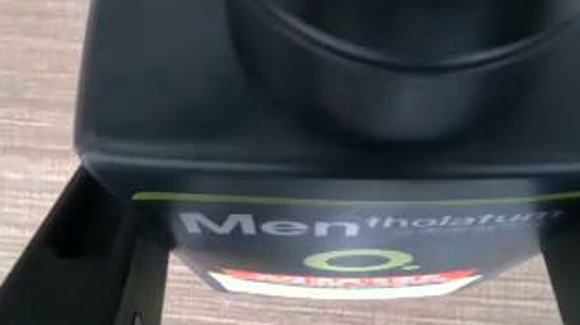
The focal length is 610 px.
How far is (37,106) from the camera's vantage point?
0.307 metres

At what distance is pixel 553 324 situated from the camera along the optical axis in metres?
0.307

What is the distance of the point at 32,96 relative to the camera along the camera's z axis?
306mm

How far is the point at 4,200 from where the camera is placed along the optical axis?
316 millimetres

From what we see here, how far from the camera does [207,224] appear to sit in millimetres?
88

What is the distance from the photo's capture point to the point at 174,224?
0.090 meters

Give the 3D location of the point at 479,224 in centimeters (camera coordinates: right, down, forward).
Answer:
(2.8, 0.9, 8.8)

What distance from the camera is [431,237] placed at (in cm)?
9.5

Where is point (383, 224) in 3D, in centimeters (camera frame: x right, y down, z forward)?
(1.3, 0.9, 8.8)

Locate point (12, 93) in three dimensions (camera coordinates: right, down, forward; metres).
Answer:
(-0.147, -0.036, 0.307)

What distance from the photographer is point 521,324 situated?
308 millimetres

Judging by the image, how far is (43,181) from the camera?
31.3 cm
